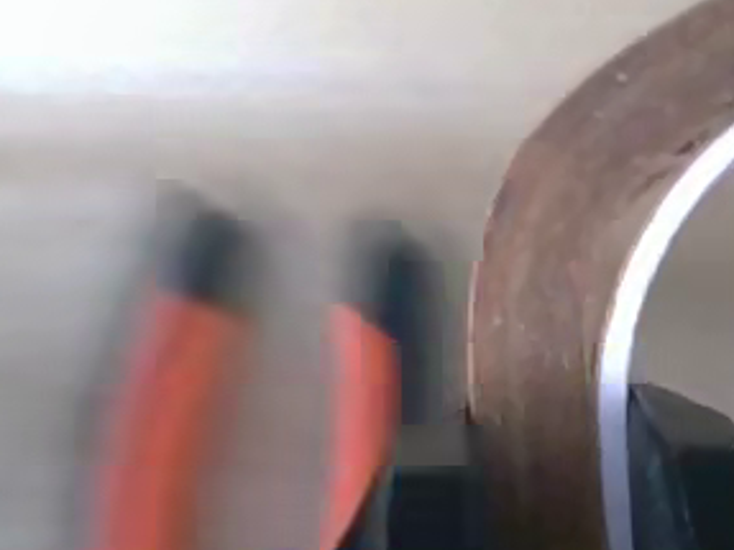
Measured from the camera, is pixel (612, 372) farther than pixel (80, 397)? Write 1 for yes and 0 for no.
0

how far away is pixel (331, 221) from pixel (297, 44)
37 millimeters

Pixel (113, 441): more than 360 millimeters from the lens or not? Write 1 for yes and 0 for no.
0

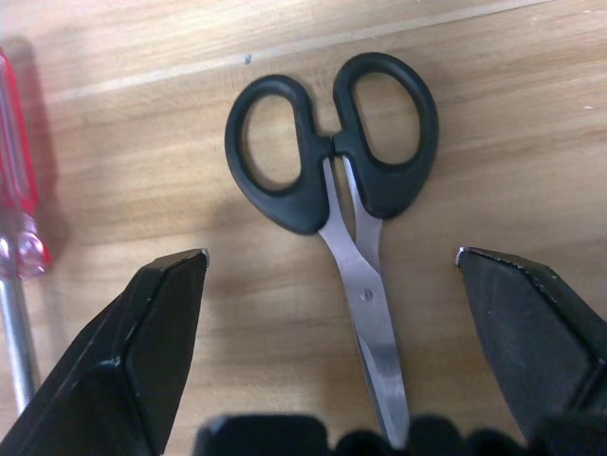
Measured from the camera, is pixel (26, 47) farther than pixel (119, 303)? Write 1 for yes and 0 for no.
1

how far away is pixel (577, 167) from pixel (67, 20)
176 millimeters

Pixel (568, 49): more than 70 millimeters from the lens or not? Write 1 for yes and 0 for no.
1

